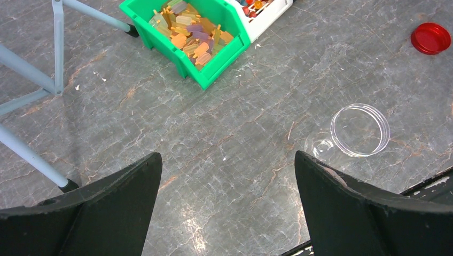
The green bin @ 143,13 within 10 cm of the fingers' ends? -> no
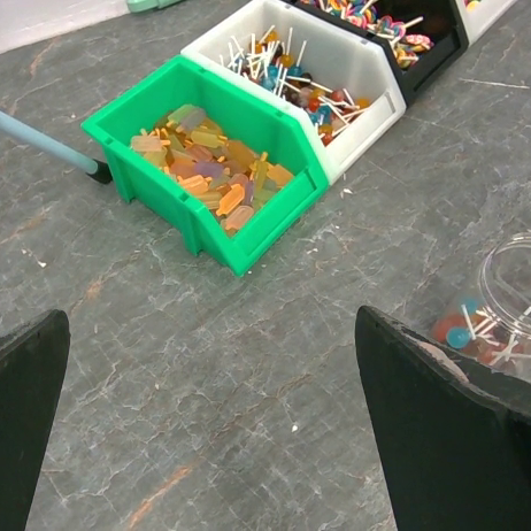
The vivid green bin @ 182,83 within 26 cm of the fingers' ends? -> no
